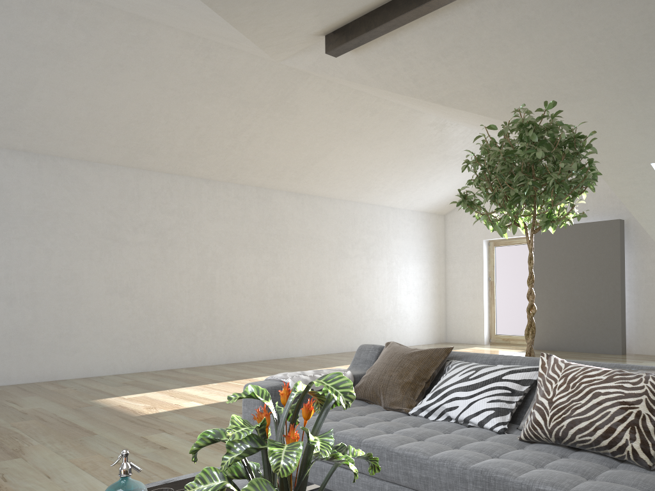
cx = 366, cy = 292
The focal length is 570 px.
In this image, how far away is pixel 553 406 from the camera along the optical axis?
83.3 inches

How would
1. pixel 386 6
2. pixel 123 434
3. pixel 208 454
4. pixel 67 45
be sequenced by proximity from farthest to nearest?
pixel 67 45 → pixel 386 6 → pixel 123 434 → pixel 208 454

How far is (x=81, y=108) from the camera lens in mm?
6359

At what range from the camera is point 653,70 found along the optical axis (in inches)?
203

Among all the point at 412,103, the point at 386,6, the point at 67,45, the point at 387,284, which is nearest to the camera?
the point at 386,6

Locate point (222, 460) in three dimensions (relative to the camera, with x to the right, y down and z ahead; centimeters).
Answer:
(-29, 34, 115)

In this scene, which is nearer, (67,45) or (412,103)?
(67,45)

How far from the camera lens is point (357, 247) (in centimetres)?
1055

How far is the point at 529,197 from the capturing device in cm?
295

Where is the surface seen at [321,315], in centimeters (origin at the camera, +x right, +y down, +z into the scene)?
(-79, 40, 992)

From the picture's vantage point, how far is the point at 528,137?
2.78 metres

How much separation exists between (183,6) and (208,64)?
2238 millimetres

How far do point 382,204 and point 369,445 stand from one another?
29.5 feet

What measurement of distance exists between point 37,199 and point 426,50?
16.1ft

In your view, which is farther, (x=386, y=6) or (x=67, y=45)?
(x=67, y=45)

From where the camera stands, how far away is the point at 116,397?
18.8ft

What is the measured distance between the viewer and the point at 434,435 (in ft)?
7.71

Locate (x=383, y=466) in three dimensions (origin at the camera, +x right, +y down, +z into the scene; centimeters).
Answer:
(6, 67, 220)

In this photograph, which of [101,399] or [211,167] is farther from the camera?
[211,167]

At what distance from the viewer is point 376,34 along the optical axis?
5391mm

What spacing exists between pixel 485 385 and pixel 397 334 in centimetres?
876

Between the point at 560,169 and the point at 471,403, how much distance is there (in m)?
1.23

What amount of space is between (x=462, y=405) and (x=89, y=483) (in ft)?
6.71
